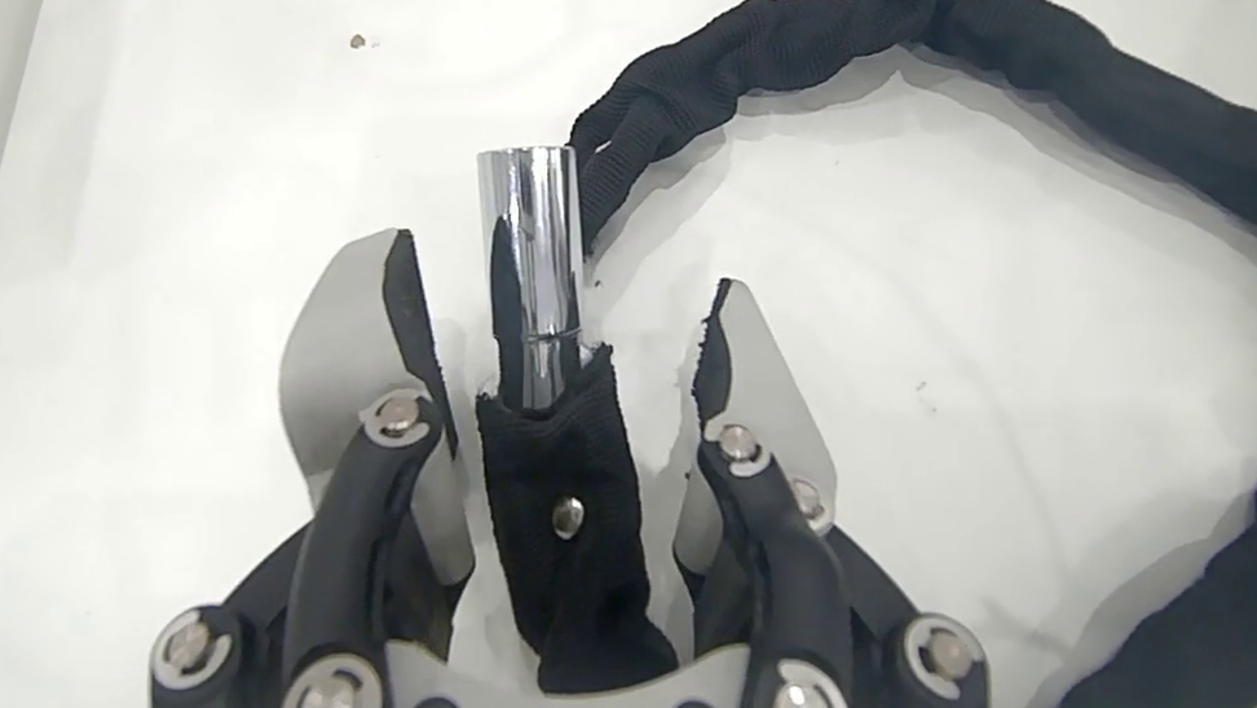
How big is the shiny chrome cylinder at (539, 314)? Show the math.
Actual size ≈ 4.7 cm
Opposite edges: (524, 148), (548, 408)
Apparent size = √((548 - 524)² + (408 - 148)²) = 261 px
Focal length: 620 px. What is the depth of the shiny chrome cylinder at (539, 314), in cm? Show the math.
Distance = focal length × actual size / apparent size = 620 × 4.7 / 261 = 11.2 cm
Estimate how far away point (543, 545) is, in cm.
10.9
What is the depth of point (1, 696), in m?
0.12
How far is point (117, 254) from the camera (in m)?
0.16
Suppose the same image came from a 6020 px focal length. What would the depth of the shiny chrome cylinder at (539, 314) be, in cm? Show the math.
Distance = focal length × actual size / apparent size = 6020 × 4.7 / 261 = 108.4 cm
